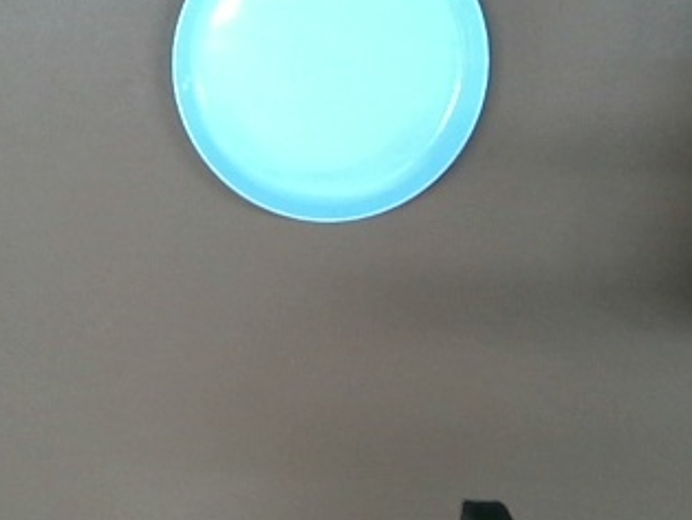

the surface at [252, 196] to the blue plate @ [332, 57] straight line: 9.6 cm
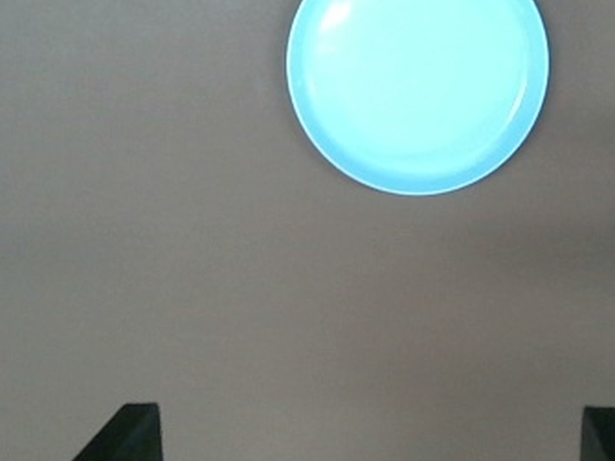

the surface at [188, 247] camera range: 57.3 cm
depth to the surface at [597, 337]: 54.1 cm
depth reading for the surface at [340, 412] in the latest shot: 59.0 cm
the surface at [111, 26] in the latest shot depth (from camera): 53.8 cm
